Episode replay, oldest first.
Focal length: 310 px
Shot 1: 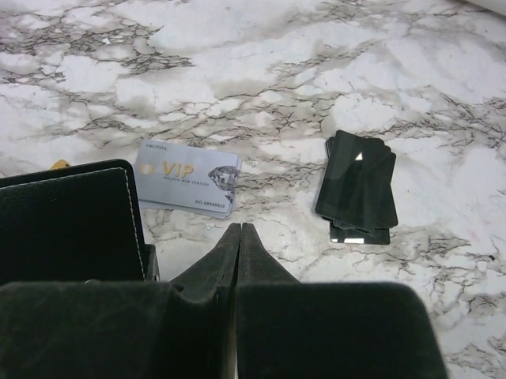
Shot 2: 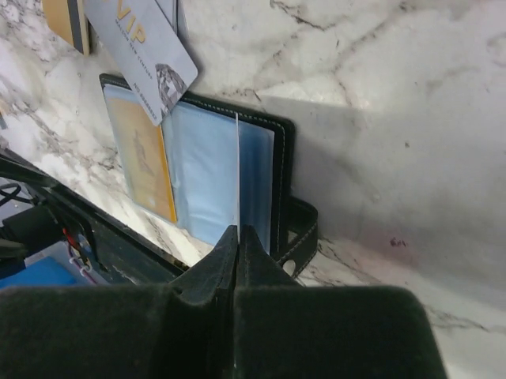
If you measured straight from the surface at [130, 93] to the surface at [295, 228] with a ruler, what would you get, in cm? Around 13.3 cm.
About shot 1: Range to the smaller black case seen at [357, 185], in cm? It's roughly 27.6 cm from the lens.
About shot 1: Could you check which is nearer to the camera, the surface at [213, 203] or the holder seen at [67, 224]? The holder seen at [67, 224] is closest.
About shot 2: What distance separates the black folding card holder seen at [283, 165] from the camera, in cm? Somewhere near 14.6 cm.
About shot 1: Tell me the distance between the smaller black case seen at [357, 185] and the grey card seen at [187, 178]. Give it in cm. Estimated: 15.0 cm.
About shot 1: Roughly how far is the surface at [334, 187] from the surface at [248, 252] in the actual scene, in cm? roughly 18.6 cm
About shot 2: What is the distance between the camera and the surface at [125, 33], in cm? It's roughly 18.0 cm from the lens.
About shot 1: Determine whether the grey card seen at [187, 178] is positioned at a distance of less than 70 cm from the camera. yep
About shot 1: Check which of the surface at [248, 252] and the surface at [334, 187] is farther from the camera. The surface at [334, 187], I'd say.
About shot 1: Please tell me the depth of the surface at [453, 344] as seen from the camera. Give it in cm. Estimated at 25.0 cm.
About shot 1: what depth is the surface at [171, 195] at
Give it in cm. 26.1 cm or so.
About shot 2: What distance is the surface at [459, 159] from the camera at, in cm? Maybe 10.4 cm.
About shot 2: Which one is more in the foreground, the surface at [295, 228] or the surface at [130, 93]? The surface at [295, 228].
